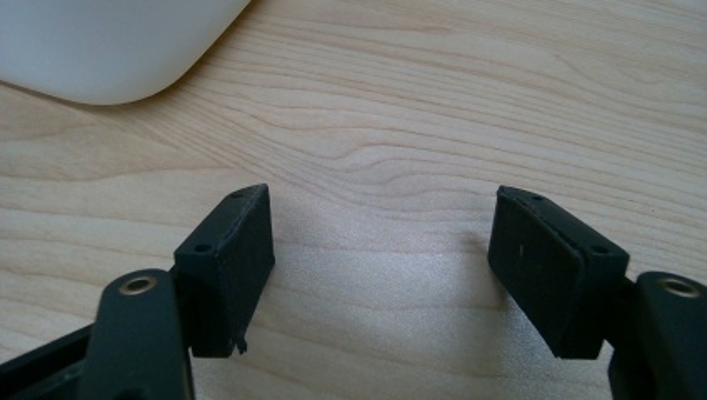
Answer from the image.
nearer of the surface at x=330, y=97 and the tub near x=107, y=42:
the tub near x=107, y=42
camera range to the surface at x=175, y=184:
119 mm
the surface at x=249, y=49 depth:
149 mm
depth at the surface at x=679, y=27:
159 mm
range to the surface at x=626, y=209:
115 mm
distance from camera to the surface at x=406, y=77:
143 mm
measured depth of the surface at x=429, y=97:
137 mm
